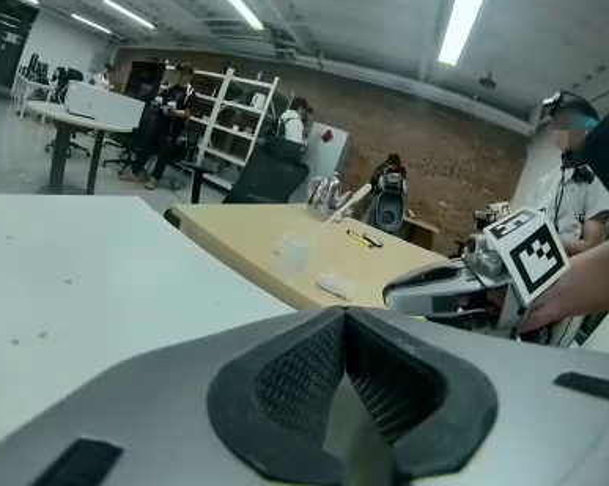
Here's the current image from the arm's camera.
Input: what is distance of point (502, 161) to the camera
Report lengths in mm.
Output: 2691mm.
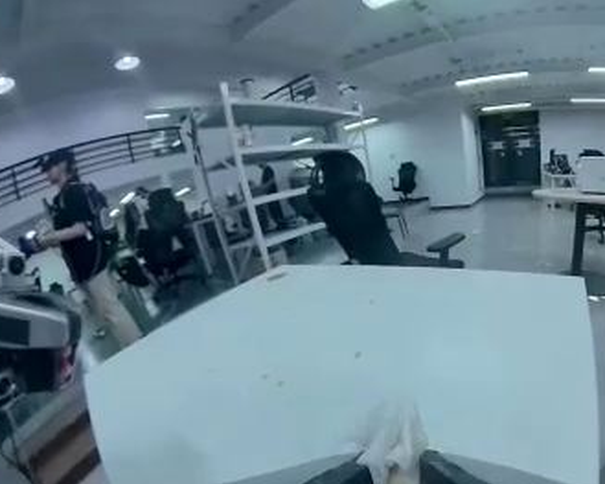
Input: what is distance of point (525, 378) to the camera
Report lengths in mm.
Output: 180mm.
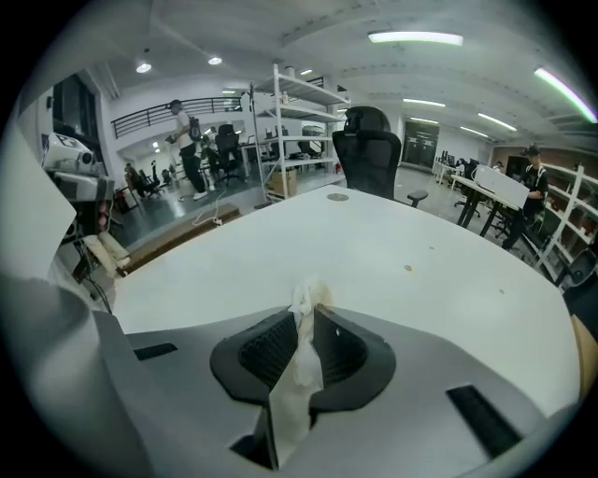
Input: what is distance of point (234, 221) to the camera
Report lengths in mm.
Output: 277mm.
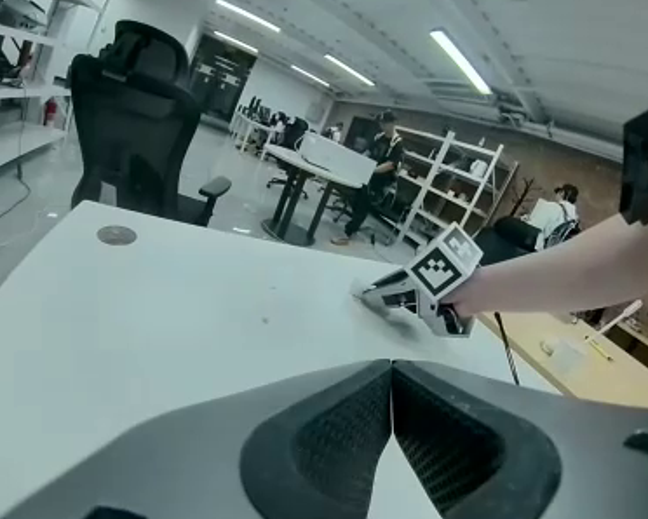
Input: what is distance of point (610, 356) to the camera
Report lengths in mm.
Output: 633mm.
